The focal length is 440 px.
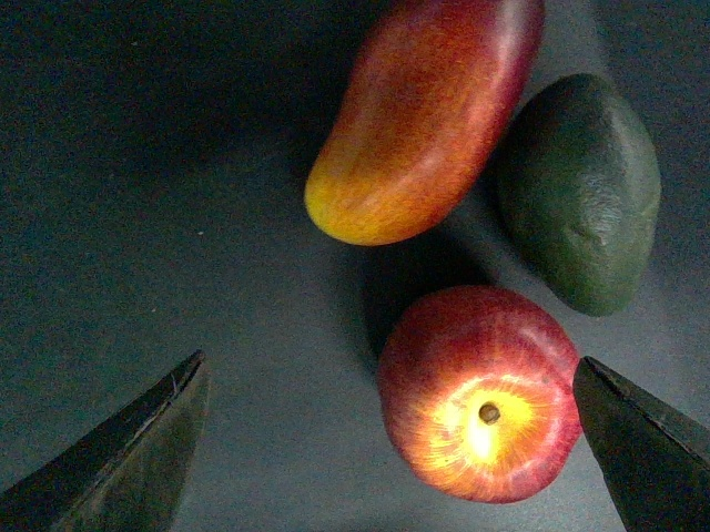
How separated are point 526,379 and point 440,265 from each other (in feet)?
0.251

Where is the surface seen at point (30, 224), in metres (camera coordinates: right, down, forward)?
(-0.141, -0.020, 0.190)

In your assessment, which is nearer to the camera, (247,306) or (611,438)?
(611,438)

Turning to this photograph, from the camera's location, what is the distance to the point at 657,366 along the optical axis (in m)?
0.213

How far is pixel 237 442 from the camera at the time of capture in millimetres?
207

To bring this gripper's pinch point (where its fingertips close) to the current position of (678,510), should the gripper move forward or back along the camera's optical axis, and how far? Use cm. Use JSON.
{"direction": "back", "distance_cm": 2.8}

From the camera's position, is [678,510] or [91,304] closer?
[678,510]

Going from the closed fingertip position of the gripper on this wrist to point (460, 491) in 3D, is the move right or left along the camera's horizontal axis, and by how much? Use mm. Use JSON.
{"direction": "right", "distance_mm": 28}

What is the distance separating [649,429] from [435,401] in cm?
7.0

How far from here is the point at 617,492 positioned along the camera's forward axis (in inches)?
3.41

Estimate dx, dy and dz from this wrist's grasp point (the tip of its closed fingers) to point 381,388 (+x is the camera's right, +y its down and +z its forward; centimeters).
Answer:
(0.2, 2.1, 6.2)

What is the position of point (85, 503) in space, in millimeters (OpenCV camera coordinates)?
(-37, 32, 60)

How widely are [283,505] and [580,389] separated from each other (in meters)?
0.166

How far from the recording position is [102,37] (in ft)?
0.619

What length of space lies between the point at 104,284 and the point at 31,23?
11.5 centimetres

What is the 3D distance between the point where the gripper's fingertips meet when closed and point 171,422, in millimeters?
46

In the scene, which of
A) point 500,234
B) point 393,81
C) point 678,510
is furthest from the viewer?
point 500,234

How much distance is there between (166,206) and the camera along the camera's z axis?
0.636 feet

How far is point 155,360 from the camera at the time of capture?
0.203 metres

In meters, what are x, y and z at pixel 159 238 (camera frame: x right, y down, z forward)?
(-0.087, -0.014, 0.195)

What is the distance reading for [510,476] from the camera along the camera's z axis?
0.473 feet

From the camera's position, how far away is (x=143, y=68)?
190mm

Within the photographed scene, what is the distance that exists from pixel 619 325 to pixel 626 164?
0.092 m

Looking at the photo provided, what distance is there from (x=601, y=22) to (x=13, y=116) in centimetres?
25.8

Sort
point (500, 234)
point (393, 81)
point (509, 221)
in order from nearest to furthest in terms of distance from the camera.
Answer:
1. point (393, 81)
2. point (509, 221)
3. point (500, 234)

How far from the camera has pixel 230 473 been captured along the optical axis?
208mm

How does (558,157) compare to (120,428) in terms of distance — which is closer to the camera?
(120,428)
